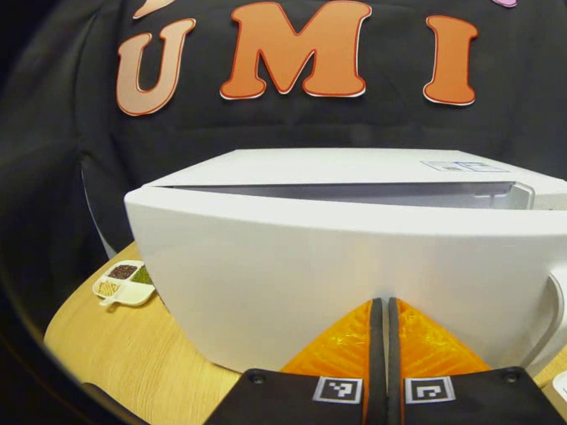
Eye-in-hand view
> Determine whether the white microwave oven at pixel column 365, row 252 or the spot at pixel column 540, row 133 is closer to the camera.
The white microwave oven at pixel column 365, row 252
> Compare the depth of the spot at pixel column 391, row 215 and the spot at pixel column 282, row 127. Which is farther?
The spot at pixel column 282, row 127
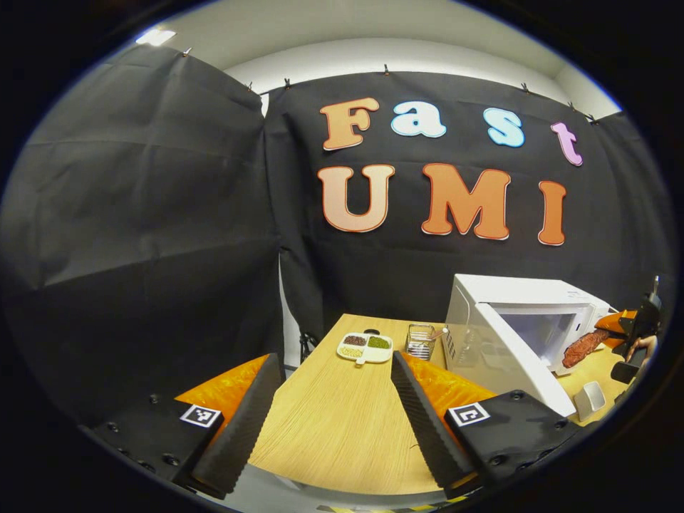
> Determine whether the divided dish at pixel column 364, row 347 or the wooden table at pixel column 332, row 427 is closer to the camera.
The wooden table
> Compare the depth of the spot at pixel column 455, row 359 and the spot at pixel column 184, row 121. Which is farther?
The spot at pixel column 184, row 121
